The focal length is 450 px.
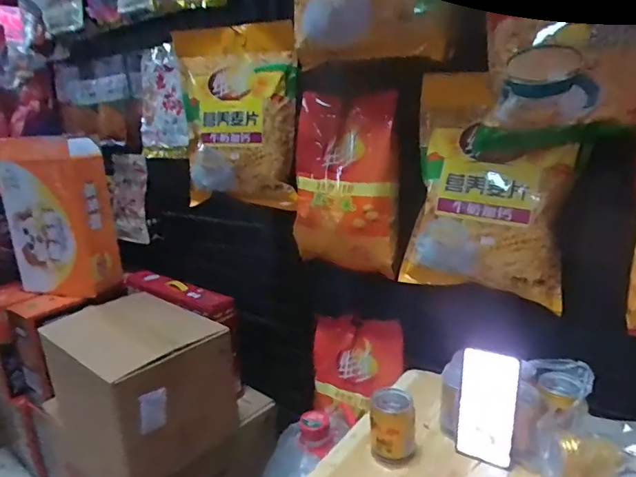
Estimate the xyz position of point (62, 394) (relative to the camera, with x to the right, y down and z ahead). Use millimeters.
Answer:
(-733, 448, 1305)

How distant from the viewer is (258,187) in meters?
0.95

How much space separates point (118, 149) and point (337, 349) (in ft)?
2.62

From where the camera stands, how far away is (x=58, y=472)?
4.456 ft

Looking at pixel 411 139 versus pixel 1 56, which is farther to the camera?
pixel 1 56

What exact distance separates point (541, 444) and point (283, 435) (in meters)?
0.54

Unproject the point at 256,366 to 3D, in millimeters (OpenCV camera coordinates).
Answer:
(-168, 348, 1238)

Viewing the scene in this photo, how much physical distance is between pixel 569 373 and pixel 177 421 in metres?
0.71

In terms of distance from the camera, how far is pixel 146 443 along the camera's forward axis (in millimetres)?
877

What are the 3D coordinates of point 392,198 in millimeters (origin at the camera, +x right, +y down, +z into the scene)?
(142, -75, 862)

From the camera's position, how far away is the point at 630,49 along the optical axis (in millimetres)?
584

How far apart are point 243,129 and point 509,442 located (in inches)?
28.79

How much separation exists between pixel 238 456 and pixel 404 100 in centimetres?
85.6

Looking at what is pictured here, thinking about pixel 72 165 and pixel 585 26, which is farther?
pixel 72 165

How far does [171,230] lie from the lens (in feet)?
4.65

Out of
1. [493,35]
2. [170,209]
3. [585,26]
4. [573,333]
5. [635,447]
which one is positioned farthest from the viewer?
[170,209]

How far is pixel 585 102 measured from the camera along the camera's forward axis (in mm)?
619

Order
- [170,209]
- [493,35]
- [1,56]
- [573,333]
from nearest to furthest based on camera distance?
[493,35], [573,333], [170,209], [1,56]

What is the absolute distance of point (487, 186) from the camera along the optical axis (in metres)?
0.73

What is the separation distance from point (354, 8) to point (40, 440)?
149.8 cm

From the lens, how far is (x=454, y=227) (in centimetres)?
77.6

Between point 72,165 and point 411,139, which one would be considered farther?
point 72,165

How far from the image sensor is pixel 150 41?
1.11 meters
